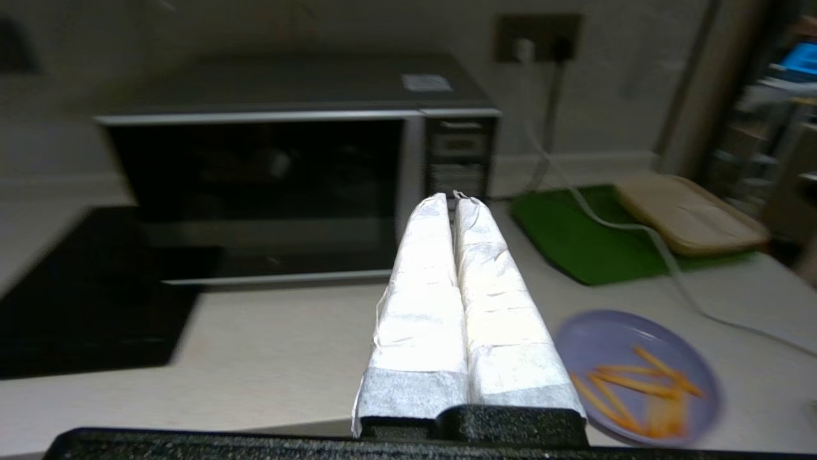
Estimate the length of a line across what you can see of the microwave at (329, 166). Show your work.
Real span ≈ 46.4 cm
Opposite edges: (123, 173), (491, 162)
Span in the image = √((491 − 123)² + (173 − 162)²) = 368 px
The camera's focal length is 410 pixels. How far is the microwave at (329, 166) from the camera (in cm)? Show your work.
Depth = focal length × real span / span in the image = 410 × 46.4 / 368 = 51.7 cm
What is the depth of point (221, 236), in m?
0.58
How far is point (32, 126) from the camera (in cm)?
81.6
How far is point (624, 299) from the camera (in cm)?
64.0
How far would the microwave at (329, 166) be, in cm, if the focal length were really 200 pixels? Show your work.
Depth = focal length × real span / span in the image = 200 × 46.4 / 368 = 25.2 cm
